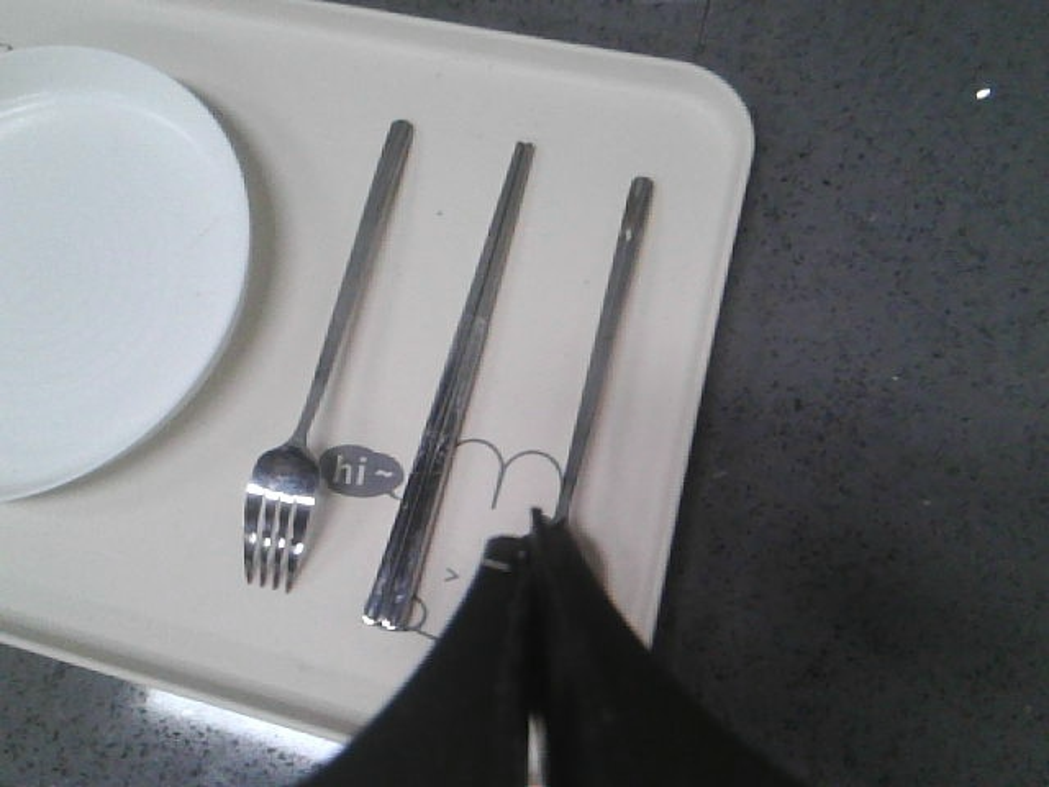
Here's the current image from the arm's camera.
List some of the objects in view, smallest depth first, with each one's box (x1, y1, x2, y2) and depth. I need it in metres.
metal chopsticks: [362, 143, 534, 630]; 0.277 m
silver fork: [243, 120, 413, 592]; 0.280 m
beige tray: [0, 0, 752, 738]; 0.288 m
white plate: [0, 46, 249, 500]; 0.325 m

